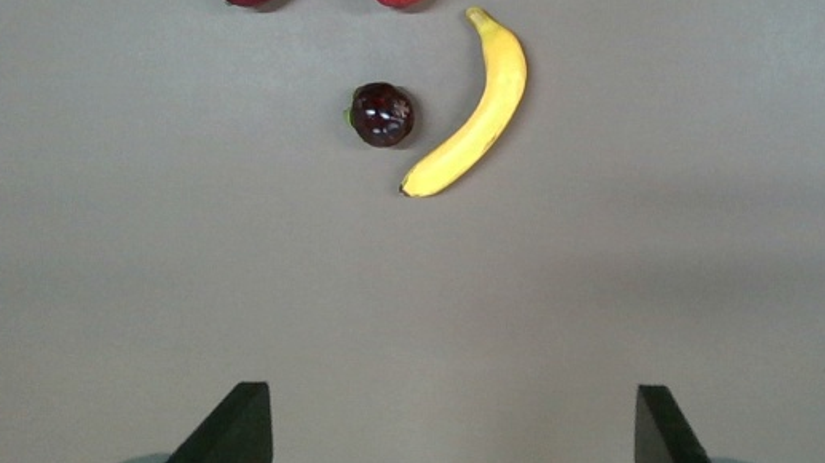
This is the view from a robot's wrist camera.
quick check: the dark fruit seen at column 382, row 115 left or right of the tool tip
=> Left.
What is the distance that the fingertips are from the banana seen at column 460, row 152?
=> 42.7 cm.
Tell me the up/down offset of the dark fruit seen at column 382, row 115 relative to the end effector's line of sight in the wrist image.
=> Up by 8.7 cm.
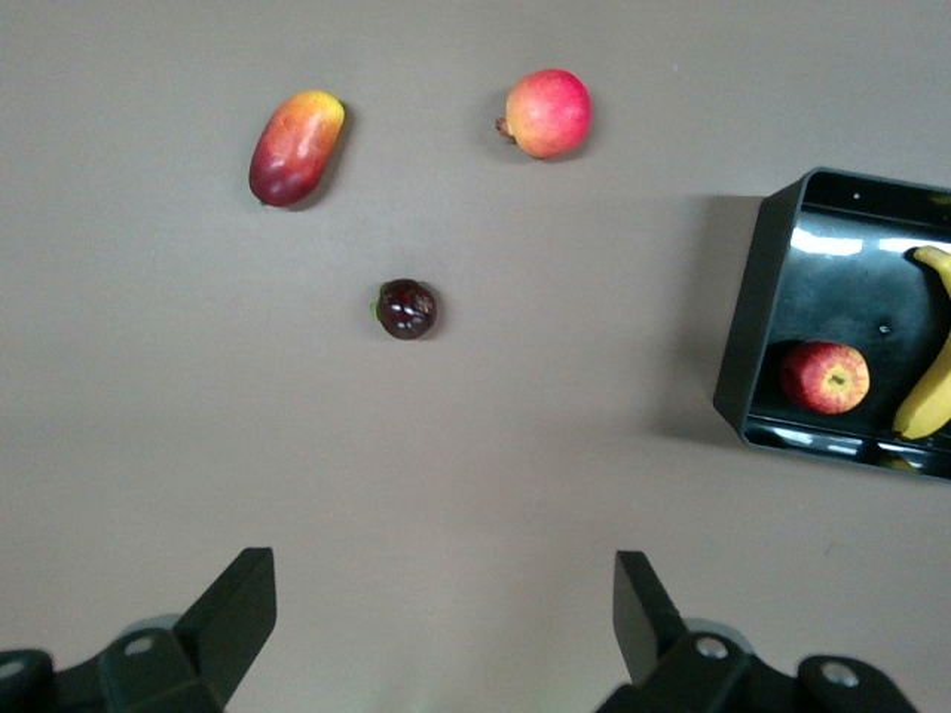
quick check: the dark fruit seen at column 404, row 305 left or right of the tool tip
=> Left.
What is the distance that the fingertips are from the pinkish-red round fruit seen at column 546, row 119?
=> 44.2 cm.
Tell me the up/down offset of the dark fruit seen at column 404, row 305 relative to the end effector's line of sight in the wrist image.
=> Up by 8.3 cm.
